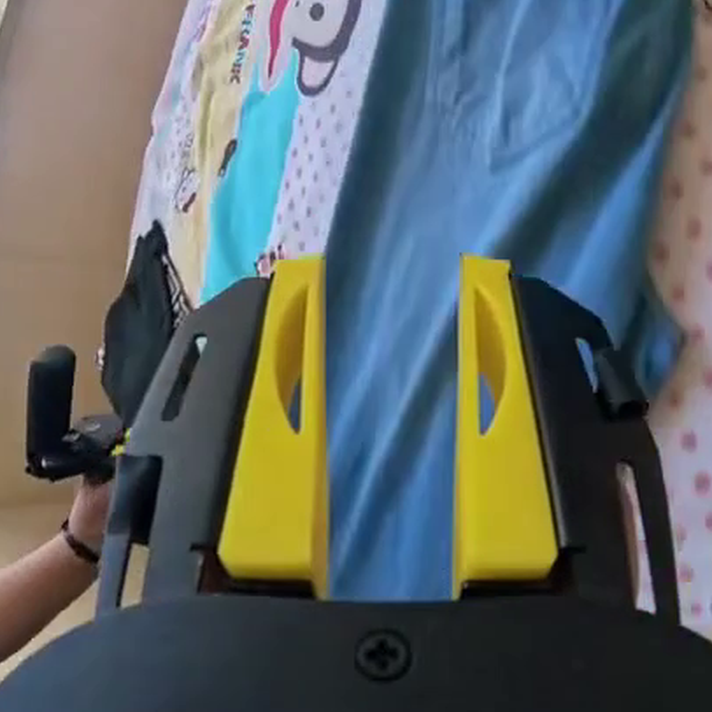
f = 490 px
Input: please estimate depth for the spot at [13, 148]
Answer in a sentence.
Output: Relative to the camera, the spot at [13, 148] sits at a depth of 0.908 metres.
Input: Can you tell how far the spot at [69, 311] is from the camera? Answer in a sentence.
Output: The distance from the camera to the spot at [69, 311] is 1.179 metres.
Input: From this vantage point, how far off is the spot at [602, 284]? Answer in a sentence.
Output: The camera is separated from the spot at [602, 284] by 0.211 metres.
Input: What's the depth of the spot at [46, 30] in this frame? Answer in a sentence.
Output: The depth of the spot at [46, 30] is 0.806 metres.
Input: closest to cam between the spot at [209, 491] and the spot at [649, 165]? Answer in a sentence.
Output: In the comparison between the spot at [209, 491] and the spot at [649, 165], the closer to the camera is the spot at [209, 491].
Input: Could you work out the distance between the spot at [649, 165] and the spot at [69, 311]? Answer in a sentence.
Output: The spot at [69, 311] lies at a distance from the spot at [649, 165] of about 1.333 metres.
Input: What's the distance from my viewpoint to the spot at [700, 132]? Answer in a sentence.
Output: In this image, the depth of the spot at [700, 132] is roughly 0.185 metres.
